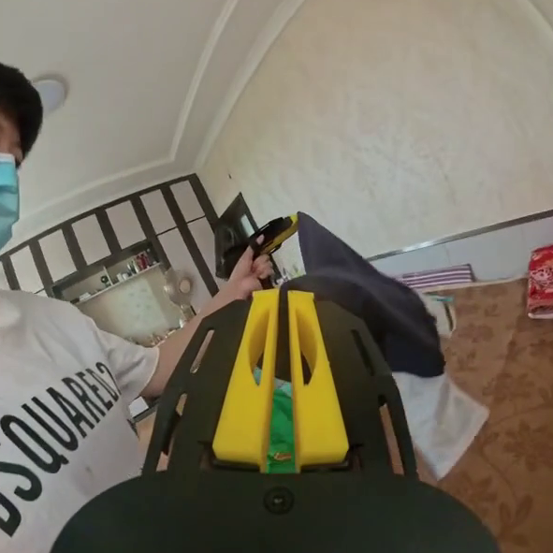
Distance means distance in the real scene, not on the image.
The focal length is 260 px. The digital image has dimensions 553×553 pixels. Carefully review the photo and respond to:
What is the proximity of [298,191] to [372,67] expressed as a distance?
1.59m

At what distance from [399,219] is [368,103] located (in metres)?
1.01

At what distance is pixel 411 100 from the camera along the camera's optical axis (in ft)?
5.14

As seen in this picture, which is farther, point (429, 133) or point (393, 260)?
point (393, 260)

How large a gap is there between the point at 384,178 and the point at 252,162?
6.569 ft

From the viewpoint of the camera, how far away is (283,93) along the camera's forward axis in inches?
98.27

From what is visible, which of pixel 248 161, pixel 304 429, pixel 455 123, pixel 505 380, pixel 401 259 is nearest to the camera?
pixel 304 429

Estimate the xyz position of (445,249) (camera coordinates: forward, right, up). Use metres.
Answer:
(1.851, 1.344, 0.234)

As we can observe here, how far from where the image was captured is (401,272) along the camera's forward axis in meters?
2.29

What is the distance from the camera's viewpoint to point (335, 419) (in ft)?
0.21

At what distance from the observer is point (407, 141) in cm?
175.0

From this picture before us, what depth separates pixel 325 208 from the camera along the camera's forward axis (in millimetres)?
2777

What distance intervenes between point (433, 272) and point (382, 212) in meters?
0.69

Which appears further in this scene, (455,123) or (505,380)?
(455,123)

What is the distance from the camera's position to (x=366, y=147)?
2.07 meters

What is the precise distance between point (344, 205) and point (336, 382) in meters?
2.66

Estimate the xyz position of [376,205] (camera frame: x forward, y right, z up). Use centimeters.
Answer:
(224.4, 89.7, 64.7)

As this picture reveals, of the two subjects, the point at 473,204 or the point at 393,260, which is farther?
the point at 393,260

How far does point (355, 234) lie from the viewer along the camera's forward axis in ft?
8.48

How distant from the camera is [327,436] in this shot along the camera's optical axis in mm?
60

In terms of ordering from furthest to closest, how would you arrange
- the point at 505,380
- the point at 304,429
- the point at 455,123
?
1. the point at 455,123
2. the point at 505,380
3. the point at 304,429

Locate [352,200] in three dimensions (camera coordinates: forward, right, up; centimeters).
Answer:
(244.1, 72.7, 73.5)

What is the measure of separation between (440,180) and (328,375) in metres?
2.13
